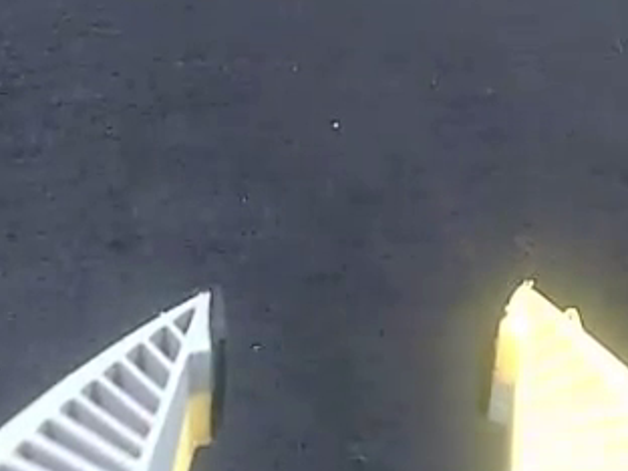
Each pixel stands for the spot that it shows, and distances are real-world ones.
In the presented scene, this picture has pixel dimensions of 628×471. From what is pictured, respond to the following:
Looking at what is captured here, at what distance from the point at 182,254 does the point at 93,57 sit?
3.02 inches

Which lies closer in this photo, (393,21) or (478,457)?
(478,457)

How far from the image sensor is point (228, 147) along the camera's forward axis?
273 millimetres

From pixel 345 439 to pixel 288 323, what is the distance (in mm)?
34

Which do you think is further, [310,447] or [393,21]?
[393,21]

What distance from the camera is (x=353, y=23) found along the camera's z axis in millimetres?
302

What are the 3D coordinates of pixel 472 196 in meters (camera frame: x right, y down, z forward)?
(0.047, -0.012, 0.272)

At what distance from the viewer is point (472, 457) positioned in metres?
0.23

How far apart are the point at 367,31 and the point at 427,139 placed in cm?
4.7

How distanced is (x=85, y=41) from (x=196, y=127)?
0.05 metres

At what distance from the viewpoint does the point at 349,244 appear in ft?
0.85

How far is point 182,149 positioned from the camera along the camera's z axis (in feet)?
0.89

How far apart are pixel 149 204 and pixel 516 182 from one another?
0.11 metres

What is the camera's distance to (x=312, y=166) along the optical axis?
0.27m

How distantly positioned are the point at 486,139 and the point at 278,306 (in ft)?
0.28

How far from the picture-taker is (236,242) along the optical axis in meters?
0.26

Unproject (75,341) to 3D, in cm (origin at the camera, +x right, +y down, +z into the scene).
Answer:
(-6.1, 2.7, 23.8)

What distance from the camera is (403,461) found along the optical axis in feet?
0.76

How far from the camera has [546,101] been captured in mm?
292

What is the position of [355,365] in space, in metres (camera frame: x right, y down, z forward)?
(0.011, 0.034, 0.243)
